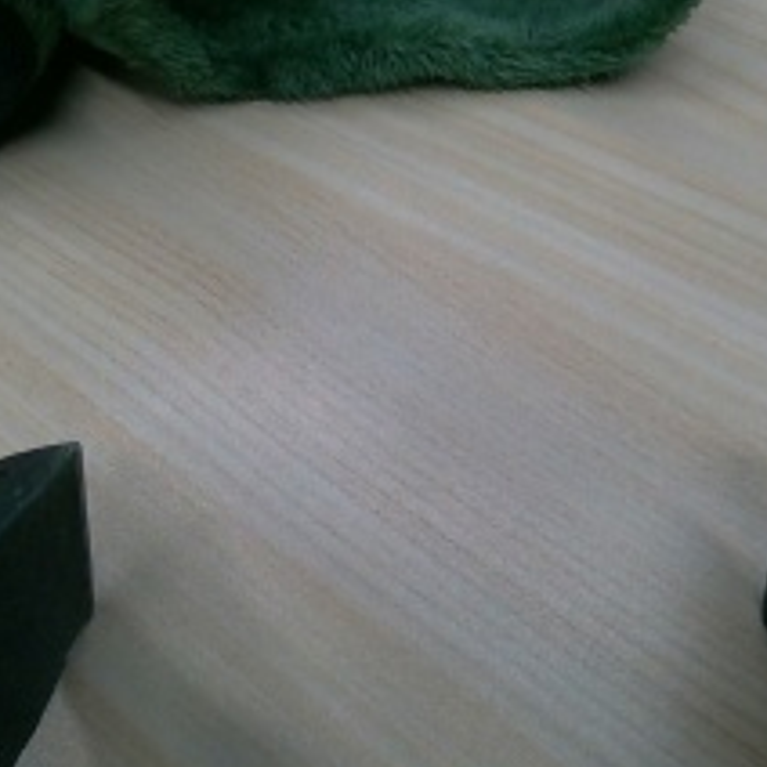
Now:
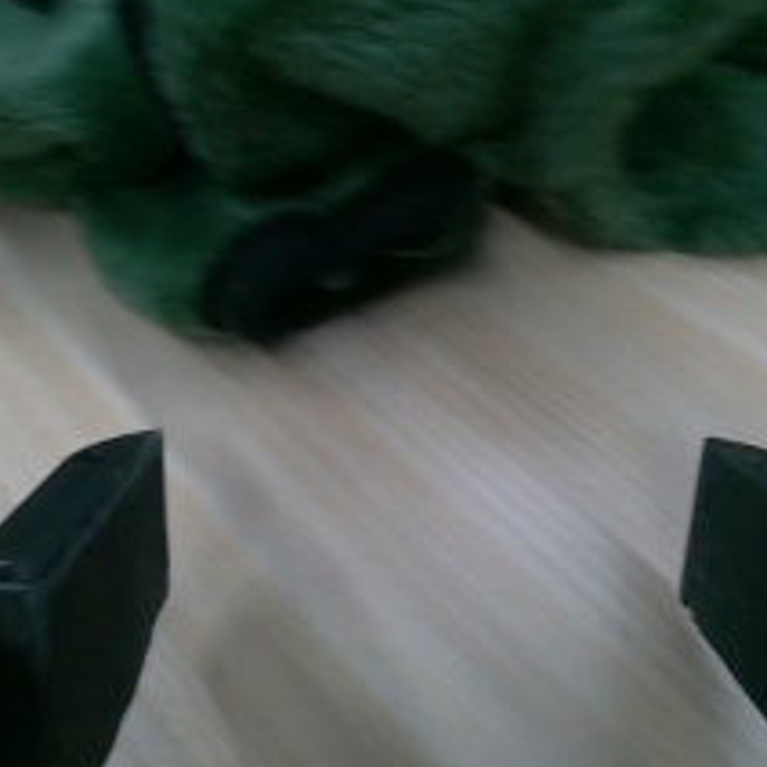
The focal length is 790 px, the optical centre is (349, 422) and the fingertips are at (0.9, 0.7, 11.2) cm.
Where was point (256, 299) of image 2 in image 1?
out of view
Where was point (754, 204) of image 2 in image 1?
[325, 46]
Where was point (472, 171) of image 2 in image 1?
[7, 13]
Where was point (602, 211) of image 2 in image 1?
[157, 52]
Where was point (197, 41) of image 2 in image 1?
out of view
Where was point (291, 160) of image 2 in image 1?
out of view
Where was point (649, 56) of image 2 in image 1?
out of view
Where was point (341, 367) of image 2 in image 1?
out of view
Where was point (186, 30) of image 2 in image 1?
out of view
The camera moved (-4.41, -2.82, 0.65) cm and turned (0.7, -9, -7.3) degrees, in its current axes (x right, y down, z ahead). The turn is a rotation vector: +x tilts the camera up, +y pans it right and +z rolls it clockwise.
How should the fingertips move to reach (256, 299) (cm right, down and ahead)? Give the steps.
In image 1: out of view, so can't triangulate
Depth by eye ≈ 12.2 cm
Right of the camera = (x - centre x) · depth / focal length = (256 - 349) · 12.2 / 790 = -1.4 cm
Down from the camera = (y - centre y) · depth / focal length = (299 - 422) · 12.2 / 790 = -1.9 cm
Offset = (right, down, depth) - fingertips = (-1.4, -1.9, 12.2) - (0.9, 0.7, 11.2) = (-2.3, -2.6, 1.0) cm
Would the fingertips close on that exact spot? no
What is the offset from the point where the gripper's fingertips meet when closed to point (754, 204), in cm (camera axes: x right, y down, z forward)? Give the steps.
In image 1: (325, 46)
Lens distortion: small
Without the rotation = (325, 46) rotated by (-0.7, 9, 7.3) degrees = (497, 61)
Shift in x = 497 - 754 = -257 px
Pixels from centre = 497 - 349 = 148 px
Depth = (focal length · move right - pixels from centre · move ahead) / shift = (790 · (-4.41) - 148 · 0.65) / (-257) = (-3483.9 - 96.2) / (-257) = -3580.1 / (-257) = 13.9 cm
Right of the camera = (x - centre x) · depth / focal length = (754 - 349) · 13.9 / 790 = 7.1 cm
Down from the camera = (y - centre y) · depth / focal length = (204 - 422) · 13.9 / 790 = -3.8 cm
Offset = (right, down, depth) - fingertips = (7.1, -3.8, 13.9) - (0.9, 0.7, 11.2) = (6.2, -4.5, 2.7) cm
Would the fingertips close on that exact spot? no
